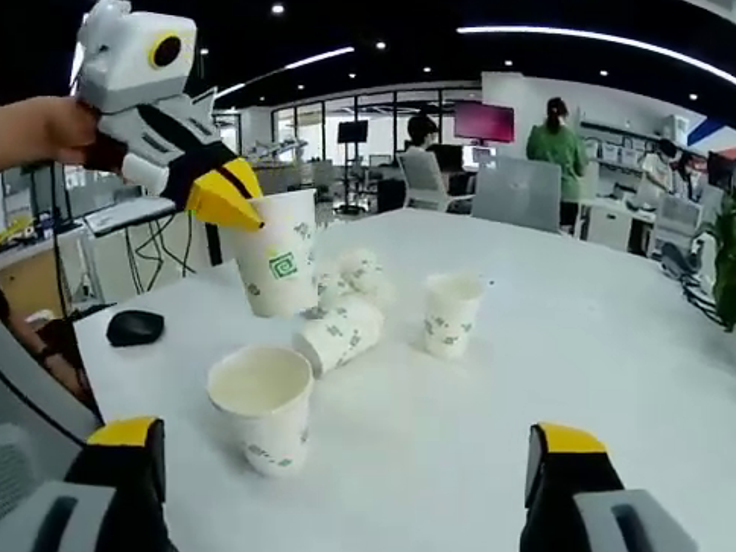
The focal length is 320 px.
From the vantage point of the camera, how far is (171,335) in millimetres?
389

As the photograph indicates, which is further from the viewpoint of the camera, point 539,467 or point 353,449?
point 353,449

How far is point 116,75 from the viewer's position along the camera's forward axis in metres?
0.117

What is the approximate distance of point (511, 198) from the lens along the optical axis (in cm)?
146.3

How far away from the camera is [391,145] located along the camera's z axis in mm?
5368

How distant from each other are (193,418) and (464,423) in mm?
260

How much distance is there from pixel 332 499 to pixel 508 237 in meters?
0.878

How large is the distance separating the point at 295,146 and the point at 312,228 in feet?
17.545

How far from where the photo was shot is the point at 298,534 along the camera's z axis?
164mm

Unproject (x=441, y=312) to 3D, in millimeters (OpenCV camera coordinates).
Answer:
(81, 40, 343)

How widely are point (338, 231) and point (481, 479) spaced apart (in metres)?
0.780

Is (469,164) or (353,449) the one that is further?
(469,164)

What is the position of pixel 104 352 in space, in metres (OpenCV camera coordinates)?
(-0.369, 0.111, 0.329)

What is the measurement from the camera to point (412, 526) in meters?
0.174

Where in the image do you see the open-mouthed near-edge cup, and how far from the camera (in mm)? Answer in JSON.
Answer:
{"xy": [262, 403], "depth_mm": 182}

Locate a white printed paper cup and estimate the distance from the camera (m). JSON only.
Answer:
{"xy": [276, 256], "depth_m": 0.202}

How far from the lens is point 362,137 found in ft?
14.000

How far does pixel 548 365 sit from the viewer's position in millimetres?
342

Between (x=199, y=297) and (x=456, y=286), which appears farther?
(x=199, y=297)
